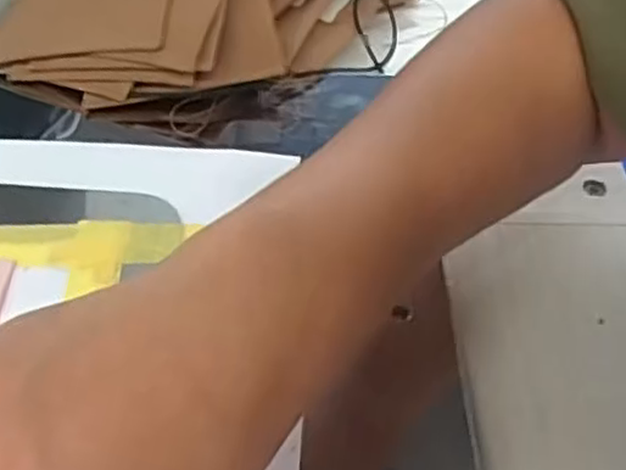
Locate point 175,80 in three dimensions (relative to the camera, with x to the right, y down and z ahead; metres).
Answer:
(-0.074, -0.083, 0.415)

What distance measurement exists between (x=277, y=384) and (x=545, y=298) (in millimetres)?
191

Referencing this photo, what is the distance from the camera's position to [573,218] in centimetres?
40.6

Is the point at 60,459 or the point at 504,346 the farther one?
the point at 504,346

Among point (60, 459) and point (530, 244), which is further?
point (530, 244)

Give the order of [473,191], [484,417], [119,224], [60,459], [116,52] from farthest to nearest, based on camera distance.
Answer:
1. [116,52]
2. [119,224]
3. [484,417]
4. [473,191]
5. [60,459]

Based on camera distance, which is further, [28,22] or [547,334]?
[28,22]

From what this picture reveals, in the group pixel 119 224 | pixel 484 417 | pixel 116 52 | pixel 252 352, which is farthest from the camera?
pixel 116 52

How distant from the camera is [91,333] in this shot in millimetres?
213

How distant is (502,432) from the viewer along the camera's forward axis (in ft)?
1.06

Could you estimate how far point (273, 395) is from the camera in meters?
0.22

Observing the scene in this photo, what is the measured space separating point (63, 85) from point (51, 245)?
115mm

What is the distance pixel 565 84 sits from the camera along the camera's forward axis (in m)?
0.31

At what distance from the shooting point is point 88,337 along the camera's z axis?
8.34 inches

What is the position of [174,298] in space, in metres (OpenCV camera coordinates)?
(-0.039, 0.018, 0.219)

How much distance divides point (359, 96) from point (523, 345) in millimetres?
164

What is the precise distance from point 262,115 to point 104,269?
0.14 metres

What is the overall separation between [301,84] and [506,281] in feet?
0.52

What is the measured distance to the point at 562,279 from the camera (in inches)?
14.90

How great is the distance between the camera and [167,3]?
0.42 metres

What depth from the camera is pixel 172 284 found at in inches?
8.75

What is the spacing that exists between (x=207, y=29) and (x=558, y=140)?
0.20 m

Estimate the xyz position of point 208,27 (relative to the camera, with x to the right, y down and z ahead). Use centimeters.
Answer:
(-5.7, -11.3, 42.0)
